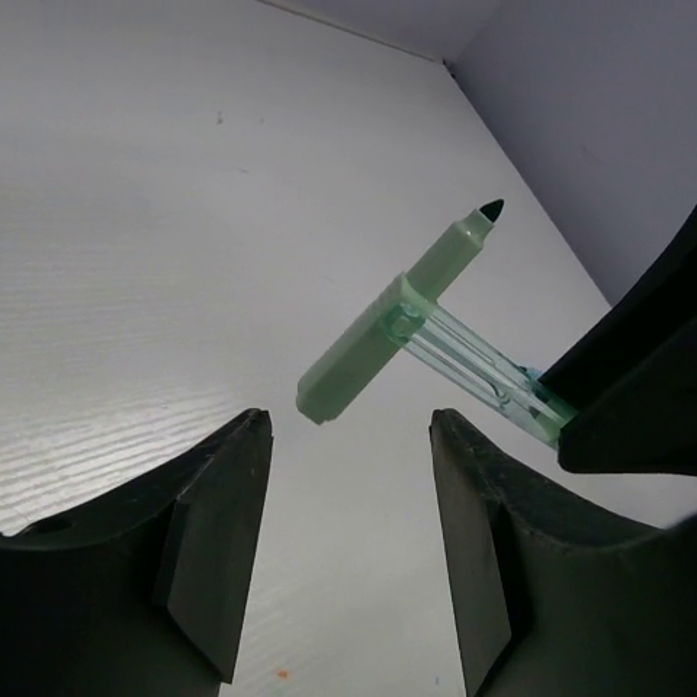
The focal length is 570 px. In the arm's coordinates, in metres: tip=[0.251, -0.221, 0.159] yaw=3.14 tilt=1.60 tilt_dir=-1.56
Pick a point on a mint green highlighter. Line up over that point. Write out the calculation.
Mint green highlighter: pixel (404, 318)
Spot straight below the gripper: (165, 585)
Gap right in the image ≈ 0.000 m
Gap up in the image ≈ 0.015 m
Image right, in the arm's axes = (cos(yaw), sin(yaw)) = (cos(3.14), sin(3.14)) = (-1.000, 0.002)
Image up, in the arm's axes = (-sin(yaw), cos(yaw)) = (-0.002, -1.000)
Move = gap right · image right + gap up · image up = 0.000 · (-1.000, 0.002) + 0.015 · (-0.002, -1.000) = (0.000, -0.015) m
New position = tip + move = (0.251, -0.221) + (0.000, -0.015) = (0.251, -0.236) m
Length of the move = √(0.000² + (-0.015)²) = 0.015 m
Lined up already (within 0.02 m)? 0.015 < 0.02, so yes
